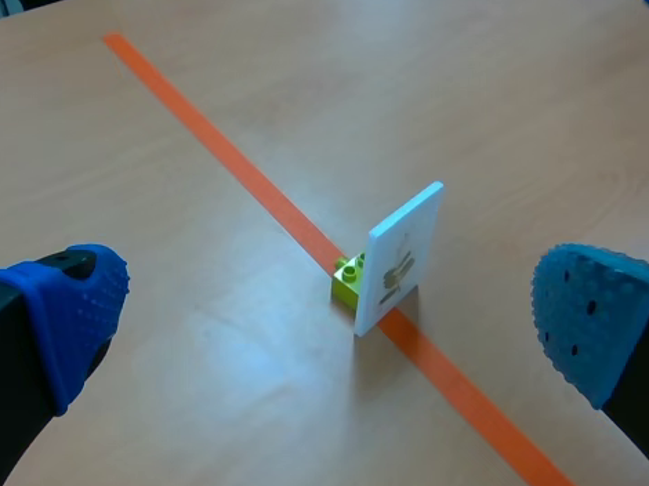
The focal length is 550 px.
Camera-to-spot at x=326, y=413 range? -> 0.304 m
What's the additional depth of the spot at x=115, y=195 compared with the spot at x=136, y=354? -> 0.071 m
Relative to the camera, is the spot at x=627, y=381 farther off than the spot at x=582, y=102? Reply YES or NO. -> NO
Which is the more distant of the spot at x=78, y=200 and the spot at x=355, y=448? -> The spot at x=78, y=200
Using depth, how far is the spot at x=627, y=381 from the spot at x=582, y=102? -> 0.457 m
